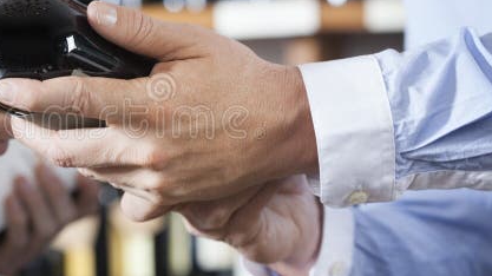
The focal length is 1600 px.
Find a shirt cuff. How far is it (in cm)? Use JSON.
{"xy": [352, 131], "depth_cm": 95.2}
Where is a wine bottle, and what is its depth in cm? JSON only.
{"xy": [7, 31], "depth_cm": 92.6}
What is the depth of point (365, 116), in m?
0.95
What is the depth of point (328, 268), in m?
1.14
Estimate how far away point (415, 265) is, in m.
1.21
